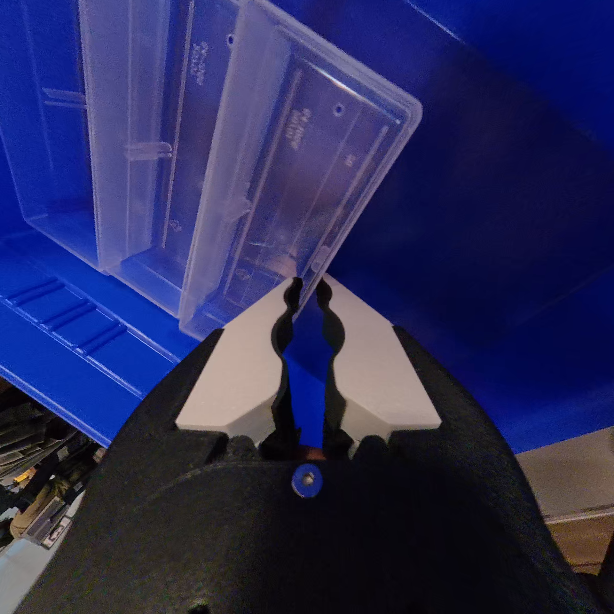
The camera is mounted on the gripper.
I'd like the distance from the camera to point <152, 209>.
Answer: 6.3 inches
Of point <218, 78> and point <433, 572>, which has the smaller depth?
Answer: point <433, 572>
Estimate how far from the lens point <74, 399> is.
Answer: 5.1 inches
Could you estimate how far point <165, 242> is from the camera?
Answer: 6.9 inches
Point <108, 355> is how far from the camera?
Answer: 5.9 inches
